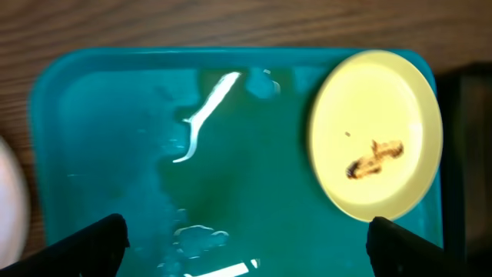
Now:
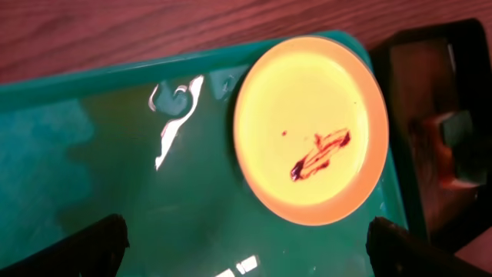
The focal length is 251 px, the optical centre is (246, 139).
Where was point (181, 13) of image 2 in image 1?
[281, 13]
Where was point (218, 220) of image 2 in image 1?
[280, 198]
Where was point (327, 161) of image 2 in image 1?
[379, 167]
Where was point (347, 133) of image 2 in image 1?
[401, 145]
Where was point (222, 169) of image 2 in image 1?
[291, 154]
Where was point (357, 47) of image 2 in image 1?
[424, 68]
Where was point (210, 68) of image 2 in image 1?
[296, 65]
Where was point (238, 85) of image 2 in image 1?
[318, 84]
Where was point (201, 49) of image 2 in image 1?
[291, 47]
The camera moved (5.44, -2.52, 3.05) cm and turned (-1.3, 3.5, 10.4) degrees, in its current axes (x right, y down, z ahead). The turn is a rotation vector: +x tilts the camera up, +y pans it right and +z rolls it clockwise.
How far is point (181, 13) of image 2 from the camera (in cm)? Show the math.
Match in image 1: (281, 13)
Lens distortion: small
Corrected for the turn = (281, 13) rotated by (1.3, -3.5, -10.4) degrees = (242, 3)
Shift in x = 242 − 181 = 61 px
Pixels from centre = 242 − 246 = -4 px
Depth = (focal length × move right − pixels from centre × move ahead) / shift = (251 × 5.44 − (-4) × 3.05) / 61 = (1365.44 − (-12.2)) / 61 = 1377.64 / 61 = 22.6 cm
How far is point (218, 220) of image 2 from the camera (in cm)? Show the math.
Match in image 1: (280, 198)
Lens distortion: small
Corrected for the turn = (280, 198) rotated by (1.3, -3.5, -10.4) degrees = (274, 186)
Shift in x = 274 − 218 = 56 px
Pixels from centre = 274 − 246 = 28 px
Depth = (focal length × move right − pixels from centre × move ahead) / shift = (251 × 5.44 − 28 × 3.05) / 56 = (1365.44 − 85.4) / 56 = 1280.04 / 56 = 22.9 cm
